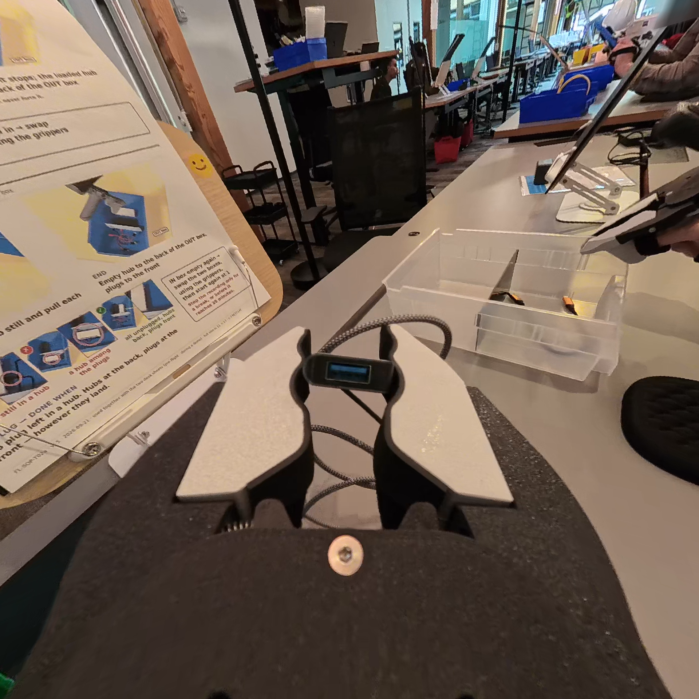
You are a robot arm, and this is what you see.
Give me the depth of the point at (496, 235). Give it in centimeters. 49.9 centimetres
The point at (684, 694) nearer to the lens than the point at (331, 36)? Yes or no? yes
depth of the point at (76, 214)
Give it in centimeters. 25.2 centimetres
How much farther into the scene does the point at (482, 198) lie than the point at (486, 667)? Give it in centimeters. 97.0 centimetres
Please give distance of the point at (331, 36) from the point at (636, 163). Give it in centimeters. 220.8 centimetres
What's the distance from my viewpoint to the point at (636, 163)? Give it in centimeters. 97.8 centimetres
